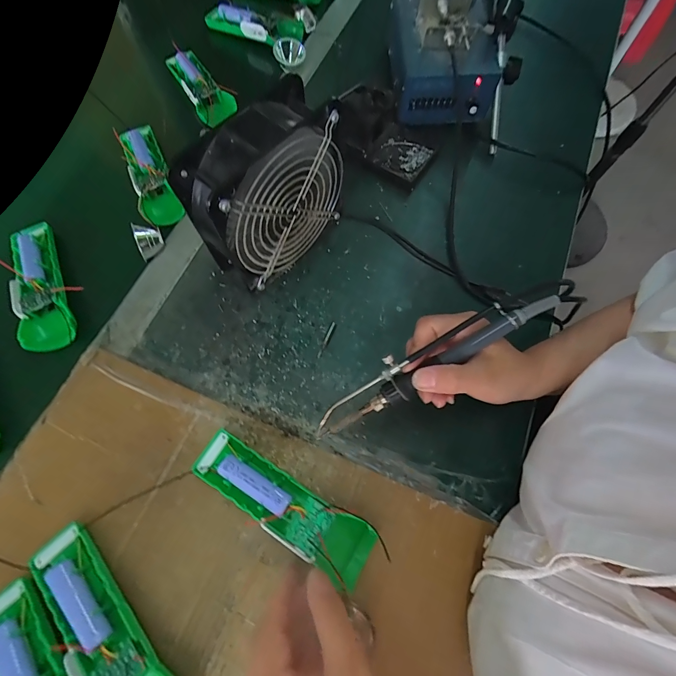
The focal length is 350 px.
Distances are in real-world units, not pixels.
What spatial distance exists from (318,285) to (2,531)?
0.349 meters

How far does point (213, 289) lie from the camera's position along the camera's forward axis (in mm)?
376

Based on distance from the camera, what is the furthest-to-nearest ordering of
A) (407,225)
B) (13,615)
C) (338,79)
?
(338,79), (407,225), (13,615)

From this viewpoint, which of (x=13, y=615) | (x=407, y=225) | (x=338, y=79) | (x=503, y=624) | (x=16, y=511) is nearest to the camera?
(x=503, y=624)

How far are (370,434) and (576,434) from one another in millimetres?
163

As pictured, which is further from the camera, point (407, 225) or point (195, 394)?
point (407, 225)

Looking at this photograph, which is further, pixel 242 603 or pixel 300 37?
pixel 300 37

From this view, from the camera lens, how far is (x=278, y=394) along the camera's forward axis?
0.345 meters

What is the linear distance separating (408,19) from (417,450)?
0.421m

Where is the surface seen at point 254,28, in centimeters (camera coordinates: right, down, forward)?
(-10.3, -38.0, 43.4)

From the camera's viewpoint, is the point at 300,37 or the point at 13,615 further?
the point at 300,37

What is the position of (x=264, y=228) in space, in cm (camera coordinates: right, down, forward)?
(-6.4, -9.6, 30.7)

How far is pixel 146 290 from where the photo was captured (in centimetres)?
37.9

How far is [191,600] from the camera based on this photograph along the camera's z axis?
0.280 meters

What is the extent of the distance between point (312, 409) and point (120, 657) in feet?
0.723

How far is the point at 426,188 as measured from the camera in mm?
427

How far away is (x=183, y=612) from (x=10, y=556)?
14.8 centimetres

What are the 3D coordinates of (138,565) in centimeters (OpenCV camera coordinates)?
(-16.4, 18.7, 29.0)

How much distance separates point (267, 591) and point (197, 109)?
1.657ft

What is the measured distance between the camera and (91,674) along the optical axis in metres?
0.244

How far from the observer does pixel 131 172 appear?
39.4 centimetres

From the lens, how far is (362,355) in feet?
1.184

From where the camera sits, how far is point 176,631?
27.1 centimetres
